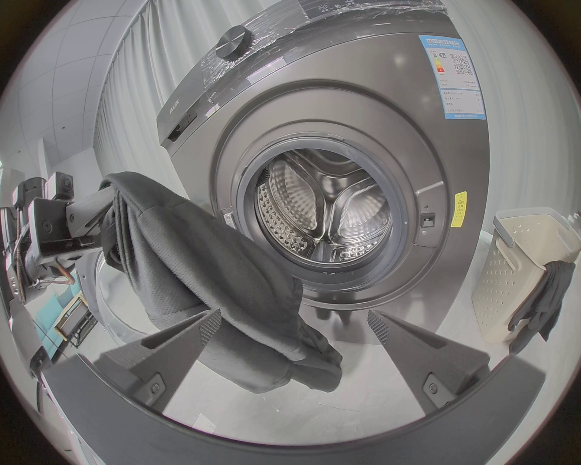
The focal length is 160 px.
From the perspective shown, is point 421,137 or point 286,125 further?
point 286,125

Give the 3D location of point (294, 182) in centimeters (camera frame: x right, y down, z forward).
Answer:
(0.9, -18.3, 57.2)

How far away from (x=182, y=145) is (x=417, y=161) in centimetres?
44.1

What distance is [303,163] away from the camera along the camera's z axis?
0.51m

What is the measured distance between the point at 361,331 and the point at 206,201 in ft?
1.82

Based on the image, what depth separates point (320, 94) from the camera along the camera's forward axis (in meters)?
0.16

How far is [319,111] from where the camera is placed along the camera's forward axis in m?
0.18

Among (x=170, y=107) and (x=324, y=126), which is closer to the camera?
(x=324, y=126)

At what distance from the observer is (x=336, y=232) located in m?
0.61

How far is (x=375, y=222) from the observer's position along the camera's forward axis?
51.1cm

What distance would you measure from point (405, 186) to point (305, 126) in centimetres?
16.4

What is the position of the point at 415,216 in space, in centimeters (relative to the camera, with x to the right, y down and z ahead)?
(18.5, -2.4, 19.9)

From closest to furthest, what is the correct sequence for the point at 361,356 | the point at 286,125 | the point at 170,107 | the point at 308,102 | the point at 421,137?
the point at 421,137, the point at 308,102, the point at 286,125, the point at 170,107, the point at 361,356

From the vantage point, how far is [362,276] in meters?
0.30

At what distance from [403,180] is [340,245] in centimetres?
46.1

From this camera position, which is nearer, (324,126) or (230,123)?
(324,126)

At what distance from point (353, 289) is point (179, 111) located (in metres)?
0.52

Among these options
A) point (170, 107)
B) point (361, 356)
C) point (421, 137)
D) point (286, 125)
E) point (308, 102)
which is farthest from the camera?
point (361, 356)

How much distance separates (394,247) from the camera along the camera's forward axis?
23.7 centimetres

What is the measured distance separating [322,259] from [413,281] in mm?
303

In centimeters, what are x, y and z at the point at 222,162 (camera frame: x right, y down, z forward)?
(-13.7, -13.8, 28.2)

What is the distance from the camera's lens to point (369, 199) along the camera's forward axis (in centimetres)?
49.5

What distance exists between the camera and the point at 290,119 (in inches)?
7.79
